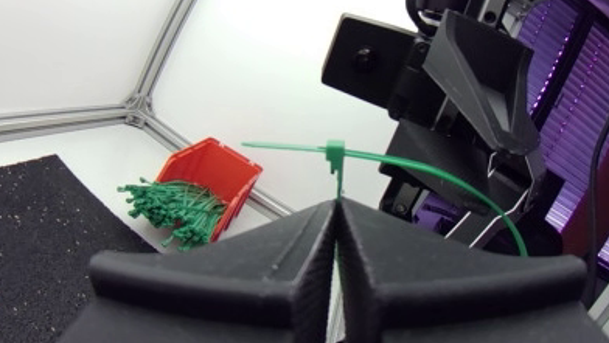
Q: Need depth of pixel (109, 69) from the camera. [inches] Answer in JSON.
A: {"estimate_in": 29.3}
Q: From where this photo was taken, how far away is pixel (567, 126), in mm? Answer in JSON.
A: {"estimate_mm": 2126}
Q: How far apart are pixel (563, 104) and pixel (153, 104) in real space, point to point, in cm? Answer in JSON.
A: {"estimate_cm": 265.3}
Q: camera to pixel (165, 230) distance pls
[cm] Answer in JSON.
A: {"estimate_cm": 59.9}
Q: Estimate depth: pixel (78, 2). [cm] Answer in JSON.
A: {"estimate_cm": 53.0}
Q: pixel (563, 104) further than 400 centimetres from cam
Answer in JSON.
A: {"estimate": false}
